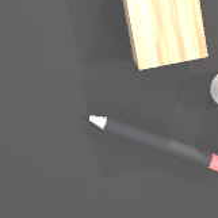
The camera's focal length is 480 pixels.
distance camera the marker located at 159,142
38.0 centimeters
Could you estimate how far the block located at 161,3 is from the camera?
31.5 centimeters
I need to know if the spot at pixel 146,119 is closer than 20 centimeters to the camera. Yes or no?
no
